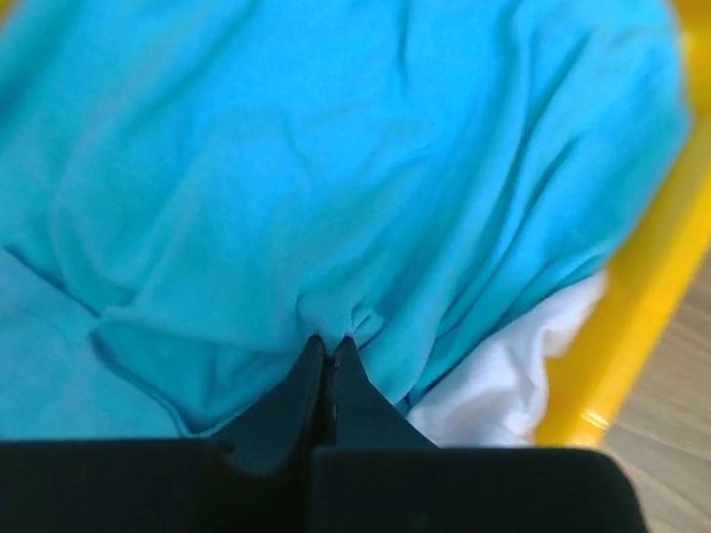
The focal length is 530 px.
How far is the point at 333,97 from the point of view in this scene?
0.183 m

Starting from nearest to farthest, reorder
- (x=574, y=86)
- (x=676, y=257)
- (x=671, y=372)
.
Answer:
(x=676, y=257) < (x=574, y=86) < (x=671, y=372)

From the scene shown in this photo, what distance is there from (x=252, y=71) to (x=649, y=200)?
0.462ft

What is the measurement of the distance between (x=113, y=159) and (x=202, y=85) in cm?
3.8

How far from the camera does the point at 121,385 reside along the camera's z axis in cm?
16.7

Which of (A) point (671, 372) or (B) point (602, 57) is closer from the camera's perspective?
(B) point (602, 57)

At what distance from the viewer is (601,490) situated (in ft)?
0.101

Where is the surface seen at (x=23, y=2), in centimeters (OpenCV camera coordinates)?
(-10.0, -7.9, 15.8)

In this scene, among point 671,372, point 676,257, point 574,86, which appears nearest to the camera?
point 676,257

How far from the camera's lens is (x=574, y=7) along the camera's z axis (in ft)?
0.603

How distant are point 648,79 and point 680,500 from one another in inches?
6.82

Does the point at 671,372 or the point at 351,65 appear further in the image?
the point at 671,372

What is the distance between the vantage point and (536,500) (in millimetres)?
30

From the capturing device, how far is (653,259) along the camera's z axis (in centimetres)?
16.4

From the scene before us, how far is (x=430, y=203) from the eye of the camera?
0.184 m

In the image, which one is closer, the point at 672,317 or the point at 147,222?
the point at 147,222

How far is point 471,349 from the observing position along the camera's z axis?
0.576 feet

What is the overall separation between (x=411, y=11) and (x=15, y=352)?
0.173 m

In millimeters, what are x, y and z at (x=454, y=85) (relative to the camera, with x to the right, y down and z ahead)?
(35, -64, 187)

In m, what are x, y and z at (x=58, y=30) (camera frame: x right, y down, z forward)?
(-0.093, -0.074, 0.165)

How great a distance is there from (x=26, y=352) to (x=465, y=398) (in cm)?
14.1

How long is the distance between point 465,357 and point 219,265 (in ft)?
0.284

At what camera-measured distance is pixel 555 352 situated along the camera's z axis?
170mm
